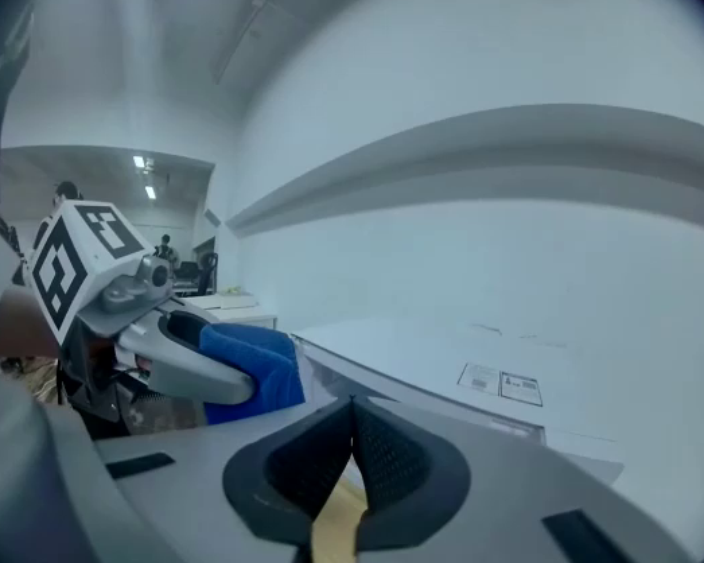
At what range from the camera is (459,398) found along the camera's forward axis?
0.167 metres

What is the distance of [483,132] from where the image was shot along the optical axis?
398 mm

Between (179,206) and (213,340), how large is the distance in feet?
16.767

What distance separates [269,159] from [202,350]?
1303 mm

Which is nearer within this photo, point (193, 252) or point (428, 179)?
point (428, 179)

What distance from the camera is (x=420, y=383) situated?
0.196 metres

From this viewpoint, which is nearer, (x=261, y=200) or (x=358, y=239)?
(x=358, y=239)

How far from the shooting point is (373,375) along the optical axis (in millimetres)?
226

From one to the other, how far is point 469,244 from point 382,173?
415 millimetres

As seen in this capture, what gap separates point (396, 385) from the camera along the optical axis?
20.8cm

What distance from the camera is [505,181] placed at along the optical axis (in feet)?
1.430

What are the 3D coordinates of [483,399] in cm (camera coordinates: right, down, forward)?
(13.1, 11.5, 16.2)

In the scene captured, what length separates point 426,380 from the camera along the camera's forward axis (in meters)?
0.202

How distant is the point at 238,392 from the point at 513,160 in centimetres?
71.2

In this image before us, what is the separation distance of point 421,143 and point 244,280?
1.735 metres

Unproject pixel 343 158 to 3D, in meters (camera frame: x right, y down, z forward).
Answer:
(-0.027, -0.427, 0.649)

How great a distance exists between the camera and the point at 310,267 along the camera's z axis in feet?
3.305

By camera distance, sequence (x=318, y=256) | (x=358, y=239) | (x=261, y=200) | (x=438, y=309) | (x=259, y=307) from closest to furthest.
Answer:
(x=438, y=309) → (x=358, y=239) → (x=318, y=256) → (x=261, y=200) → (x=259, y=307)

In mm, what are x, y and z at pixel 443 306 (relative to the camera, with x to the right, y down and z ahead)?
(264, 70, 554)

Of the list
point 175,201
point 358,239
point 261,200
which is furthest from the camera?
point 175,201

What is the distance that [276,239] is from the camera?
4.187 feet

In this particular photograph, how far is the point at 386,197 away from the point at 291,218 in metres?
0.670
